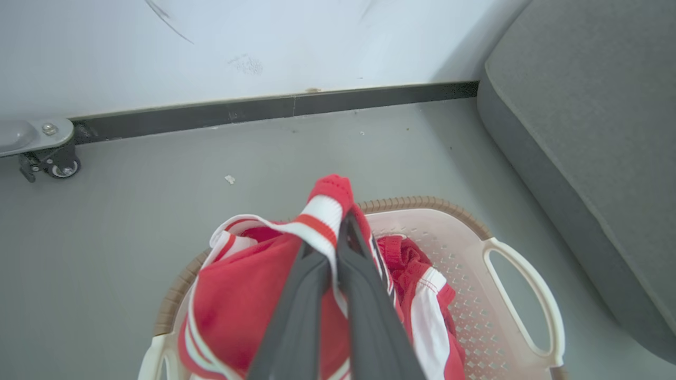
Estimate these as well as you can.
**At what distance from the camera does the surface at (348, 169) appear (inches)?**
Roughly 17.7 in.

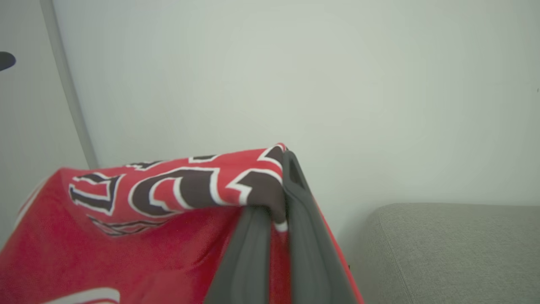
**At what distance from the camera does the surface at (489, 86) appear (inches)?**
Roughly 16.1 in.

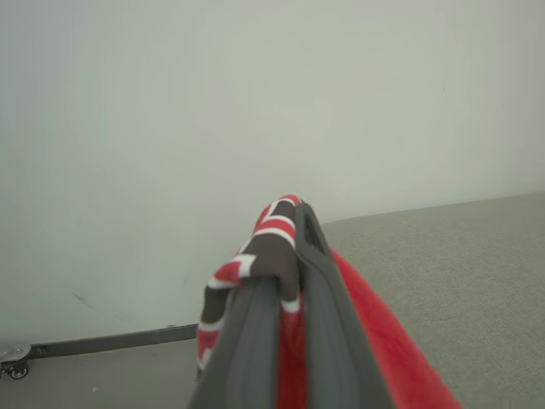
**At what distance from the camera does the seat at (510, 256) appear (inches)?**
Roughly 15.1 in.

